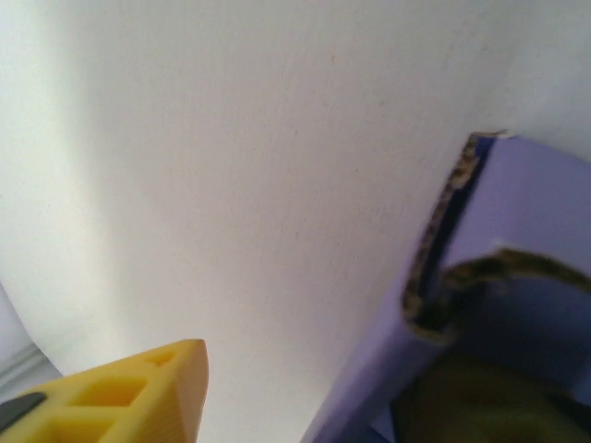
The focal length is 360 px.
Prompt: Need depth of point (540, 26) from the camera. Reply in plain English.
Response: Maybe 4.9 cm.

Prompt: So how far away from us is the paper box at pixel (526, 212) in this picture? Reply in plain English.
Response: The depth is 5.2 cm.

